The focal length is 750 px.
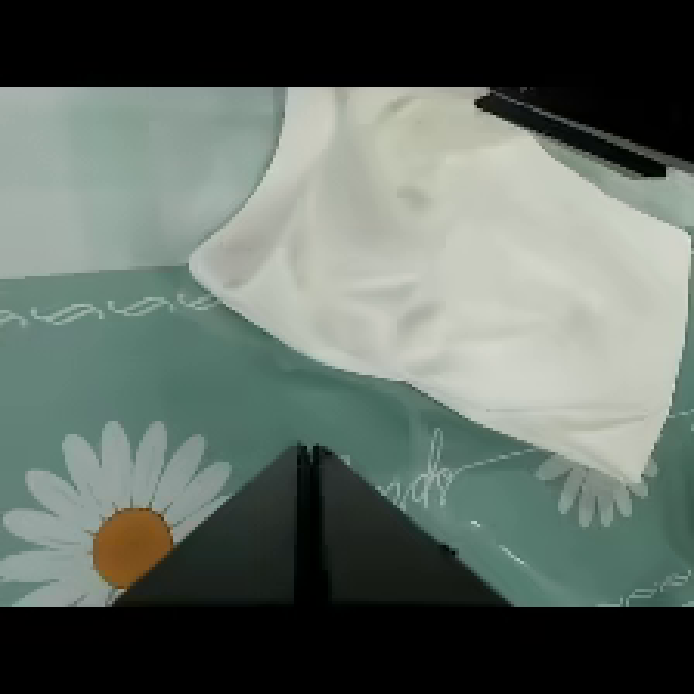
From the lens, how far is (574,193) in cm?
50.1

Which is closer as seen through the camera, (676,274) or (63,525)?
(63,525)

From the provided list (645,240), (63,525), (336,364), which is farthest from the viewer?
(645,240)

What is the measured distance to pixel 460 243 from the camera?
1.489 feet

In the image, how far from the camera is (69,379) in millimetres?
344

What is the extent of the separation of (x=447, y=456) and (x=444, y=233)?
134mm

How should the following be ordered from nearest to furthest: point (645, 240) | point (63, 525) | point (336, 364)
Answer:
point (63, 525), point (336, 364), point (645, 240)

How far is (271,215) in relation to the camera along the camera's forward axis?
1.303 feet

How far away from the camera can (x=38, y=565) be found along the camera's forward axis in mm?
332

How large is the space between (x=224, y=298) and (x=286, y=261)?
42 mm

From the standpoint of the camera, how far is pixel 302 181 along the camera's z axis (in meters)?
0.407

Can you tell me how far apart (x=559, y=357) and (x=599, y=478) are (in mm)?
87

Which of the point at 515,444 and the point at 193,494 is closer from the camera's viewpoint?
the point at 193,494

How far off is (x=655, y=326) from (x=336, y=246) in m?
0.259

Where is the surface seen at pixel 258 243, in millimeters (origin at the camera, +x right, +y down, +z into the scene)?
(-34, -61, 393)

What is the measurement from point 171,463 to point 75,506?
48mm

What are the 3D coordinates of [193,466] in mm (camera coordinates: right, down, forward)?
(-64, 53, 368)

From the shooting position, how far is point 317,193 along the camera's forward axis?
411 millimetres

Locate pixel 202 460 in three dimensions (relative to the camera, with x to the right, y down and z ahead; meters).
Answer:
(-0.060, 0.050, 0.371)

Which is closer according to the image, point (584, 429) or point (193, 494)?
point (193, 494)

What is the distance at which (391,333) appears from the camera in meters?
0.426

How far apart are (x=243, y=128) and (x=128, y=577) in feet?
0.769

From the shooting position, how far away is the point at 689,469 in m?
0.537
